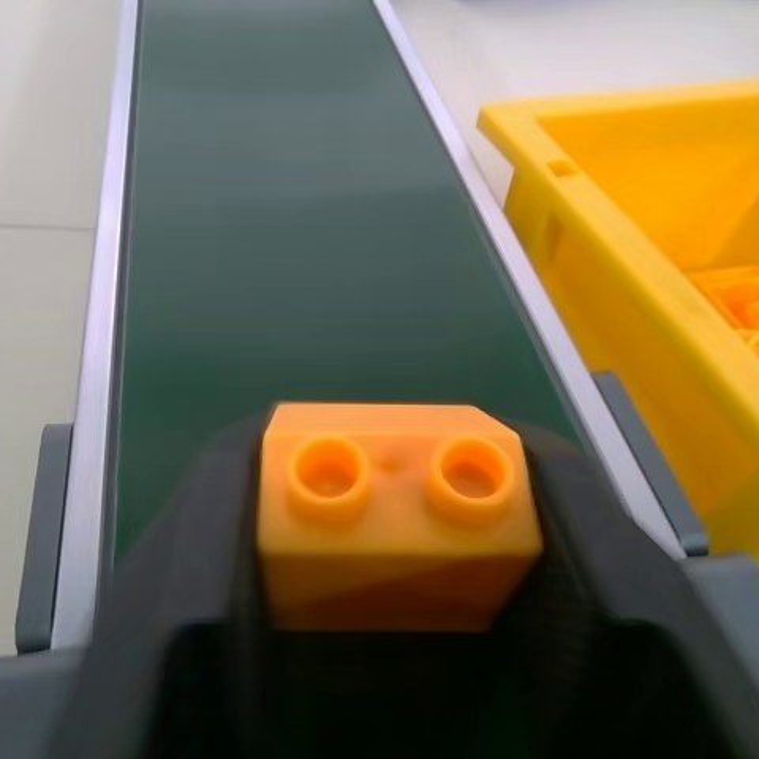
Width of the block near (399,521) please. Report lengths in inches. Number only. 1.2
